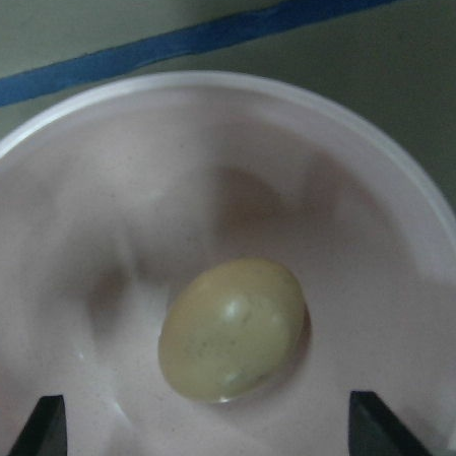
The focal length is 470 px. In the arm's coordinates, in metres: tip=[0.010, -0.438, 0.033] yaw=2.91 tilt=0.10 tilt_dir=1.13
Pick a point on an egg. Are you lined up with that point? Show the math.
Egg: pixel (233, 323)
Going straight down, the gripper lands at: (203, 406)
Error right in the picture ≈ 0.009 m
Error up in the picture ≈ 0.032 m
Picture right, in the arm's axes = (cos(yaw), sin(yaw)) = (cos(2.91), sin(2.91)) = (-0.973, 0.230)
Picture up, in the arm's axes = (-sin(yaw), cos(yaw)) = (-0.230, -0.973)
Move = error right * picture right + error up * picture up = 0.009 * (-0.973, 0.230) + 0.032 * (-0.230, -0.973) = (-0.016, -0.029) m
Target = tip + move = (0.010, -0.438) + (-0.016, -0.029) = (-0.006, -0.467) m
Distance to move = sqrt((-0.016)^2 + (-0.029)^2) = 0.033 m
Lined up (within 0.02 m)? 0.033 >= 0.02, so no
